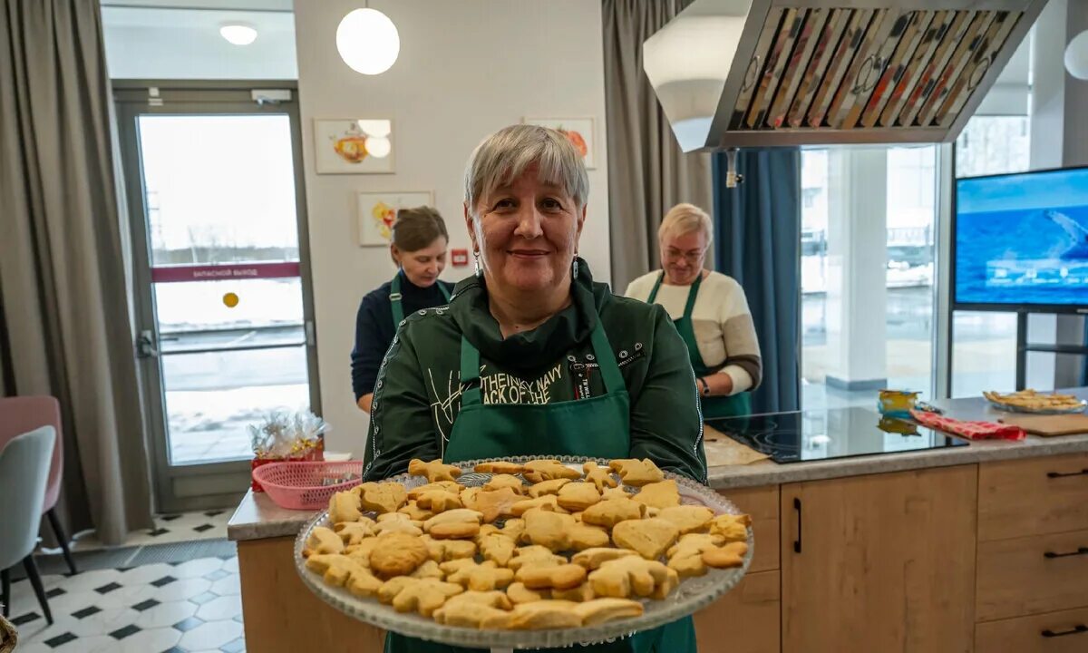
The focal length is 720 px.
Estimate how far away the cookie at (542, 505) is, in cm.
95.3
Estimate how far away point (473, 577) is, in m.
0.80
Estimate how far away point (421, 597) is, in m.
0.74
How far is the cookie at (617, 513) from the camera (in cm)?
91.6
